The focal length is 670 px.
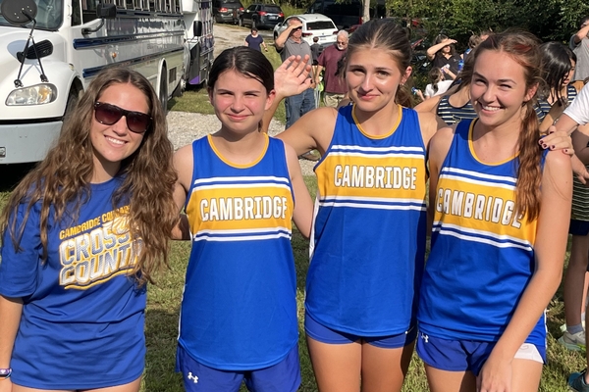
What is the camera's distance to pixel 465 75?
4.75m

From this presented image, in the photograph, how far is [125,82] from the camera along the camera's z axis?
2.56 metres

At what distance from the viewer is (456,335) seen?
251cm

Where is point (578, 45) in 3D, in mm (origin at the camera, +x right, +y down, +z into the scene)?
(3767, -1998, 8875)

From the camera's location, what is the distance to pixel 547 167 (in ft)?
7.83

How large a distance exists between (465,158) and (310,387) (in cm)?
217

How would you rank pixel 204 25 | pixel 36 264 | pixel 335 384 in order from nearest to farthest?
pixel 36 264
pixel 335 384
pixel 204 25

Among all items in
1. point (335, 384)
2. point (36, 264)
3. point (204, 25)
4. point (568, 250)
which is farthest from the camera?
point (204, 25)

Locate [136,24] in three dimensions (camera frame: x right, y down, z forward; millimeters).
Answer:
(-2752, -2993, 11695)

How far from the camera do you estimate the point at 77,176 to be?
2.39 metres

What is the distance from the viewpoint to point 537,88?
2.54 metres

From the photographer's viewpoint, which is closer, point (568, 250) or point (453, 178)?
point (453, 178)

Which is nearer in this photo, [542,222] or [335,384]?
[542,222]

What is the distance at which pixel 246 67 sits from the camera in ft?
8.45

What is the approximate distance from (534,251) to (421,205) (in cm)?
51

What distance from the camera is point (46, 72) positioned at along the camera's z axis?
7.54 meters

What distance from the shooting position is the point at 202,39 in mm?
20031

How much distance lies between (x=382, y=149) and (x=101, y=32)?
7.79 metres

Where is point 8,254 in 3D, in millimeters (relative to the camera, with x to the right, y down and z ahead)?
(-983, 201, 2301)

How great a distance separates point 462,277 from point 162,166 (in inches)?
48.3

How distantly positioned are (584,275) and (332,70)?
26.6 ft

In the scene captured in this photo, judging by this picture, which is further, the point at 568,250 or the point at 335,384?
the point at 568,250

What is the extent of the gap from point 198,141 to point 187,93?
1698 cm
